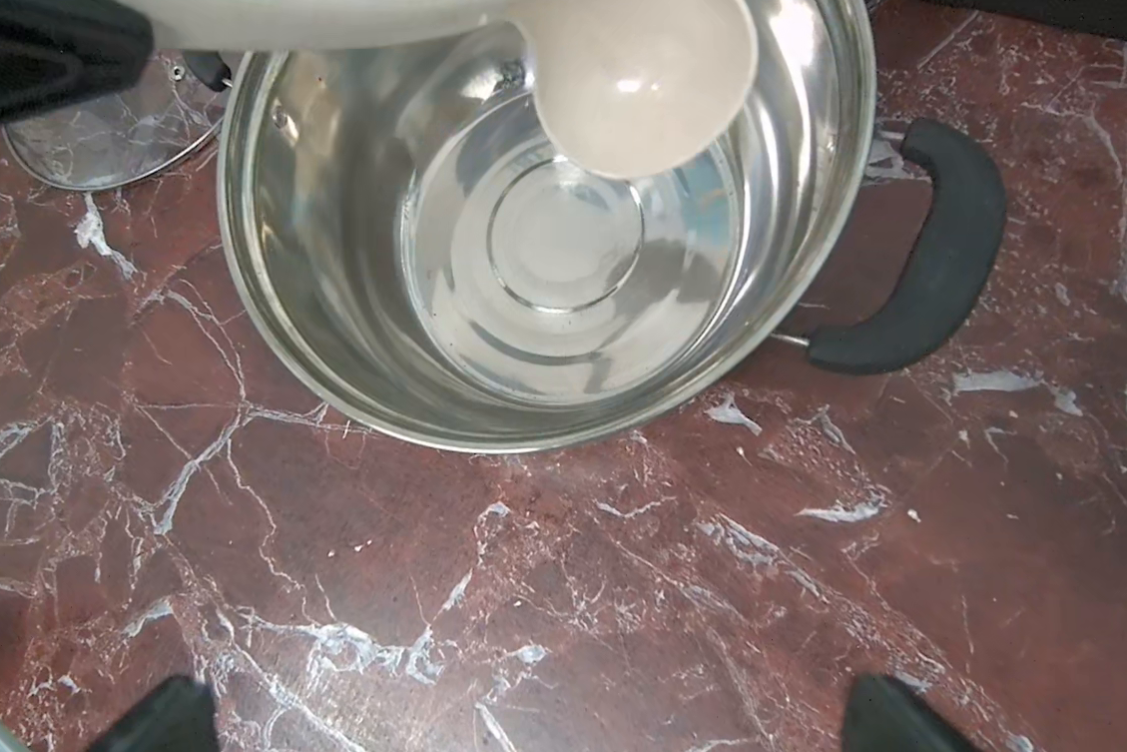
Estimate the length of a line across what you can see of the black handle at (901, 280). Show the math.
Real span ≈ 7.8 cm
Opposite edges: (846, 372), (982, 147)
Span in the image = √((982 − 846)² + (372 − 147)²) = 263 px
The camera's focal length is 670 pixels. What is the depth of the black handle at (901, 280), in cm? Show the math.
Depth = focal length × real span ÷ span in the image = 670 × 7.8 ÷ 263 = 19.9 cm
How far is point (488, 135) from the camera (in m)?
0.394
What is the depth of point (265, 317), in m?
0.259
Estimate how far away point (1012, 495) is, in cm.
28.7
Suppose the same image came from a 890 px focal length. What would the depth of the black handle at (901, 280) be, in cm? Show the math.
Depth = focal length × real span ÷ span in the image = 890 × 7.8 ÷ 263 = 26.4 cm
